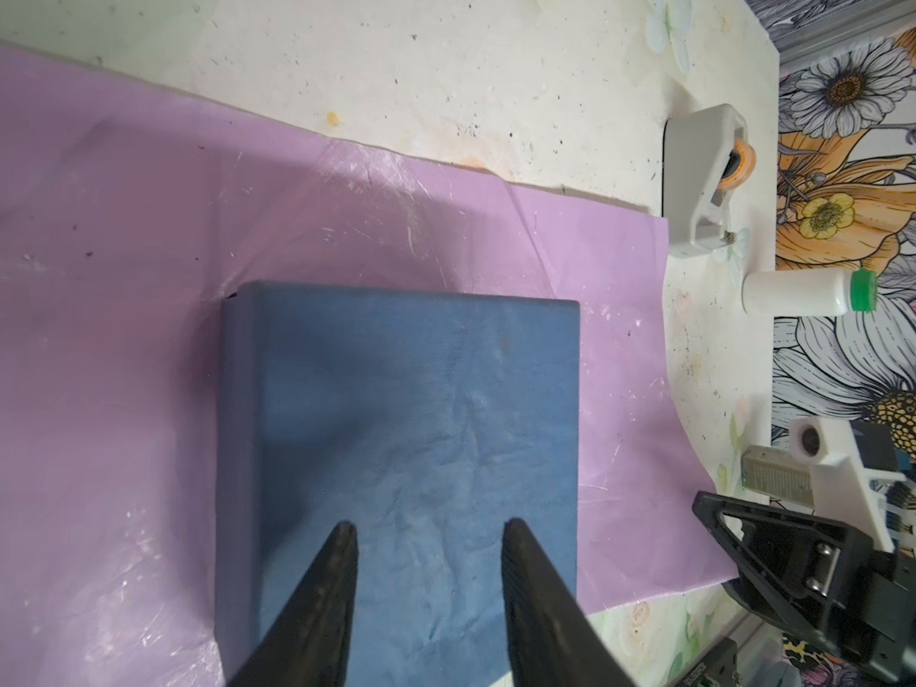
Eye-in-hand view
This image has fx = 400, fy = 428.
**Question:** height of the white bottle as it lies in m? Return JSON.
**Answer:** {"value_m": 0.11}

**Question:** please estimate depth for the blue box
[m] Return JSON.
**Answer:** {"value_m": 0.13}

